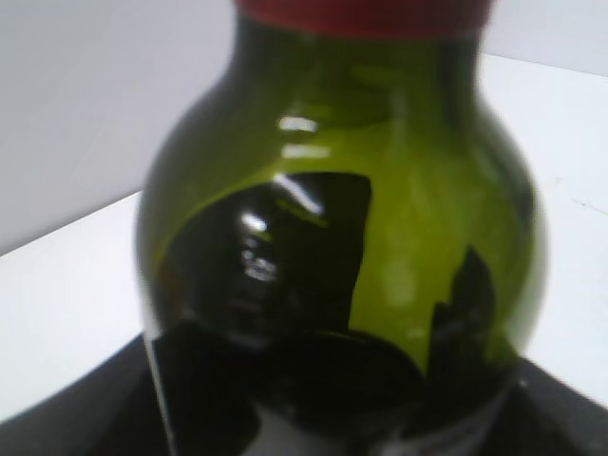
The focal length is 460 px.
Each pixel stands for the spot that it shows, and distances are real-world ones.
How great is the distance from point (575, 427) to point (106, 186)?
326mm

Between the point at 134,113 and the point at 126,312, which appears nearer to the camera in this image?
the point at 126,312

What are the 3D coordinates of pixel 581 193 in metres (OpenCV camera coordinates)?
(0.211, -0.016, 0.361)

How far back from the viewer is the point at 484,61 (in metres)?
0.641

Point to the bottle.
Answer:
[379,189]

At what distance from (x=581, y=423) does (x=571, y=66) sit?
0.656m

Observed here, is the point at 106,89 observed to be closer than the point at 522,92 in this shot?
Yes

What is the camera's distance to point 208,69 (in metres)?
0.369

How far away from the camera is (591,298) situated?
266mm

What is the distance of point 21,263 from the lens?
271 millimetres

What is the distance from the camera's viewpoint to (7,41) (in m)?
0.254

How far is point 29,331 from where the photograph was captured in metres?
0.228

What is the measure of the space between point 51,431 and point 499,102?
1.762 ft

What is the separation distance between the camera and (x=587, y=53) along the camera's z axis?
58.7 centimetres

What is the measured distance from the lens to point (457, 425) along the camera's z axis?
103 millimetres

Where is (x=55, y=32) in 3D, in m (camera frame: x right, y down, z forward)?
(-0.145, -0.105, 0.271)

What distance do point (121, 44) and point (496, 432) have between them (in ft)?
1.010

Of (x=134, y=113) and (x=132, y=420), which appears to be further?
(x=134, y=113)
